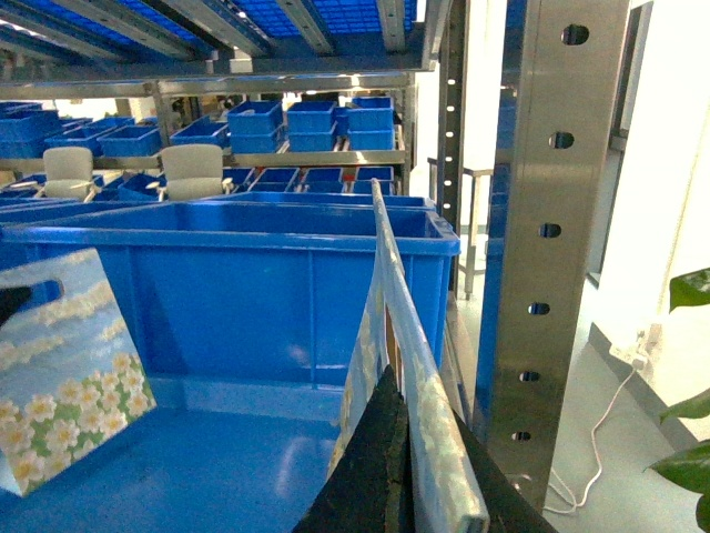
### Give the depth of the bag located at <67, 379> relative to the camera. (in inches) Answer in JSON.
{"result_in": 14}

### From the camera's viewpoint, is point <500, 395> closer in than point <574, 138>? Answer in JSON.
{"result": false}

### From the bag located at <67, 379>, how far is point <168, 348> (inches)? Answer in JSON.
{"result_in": 5}

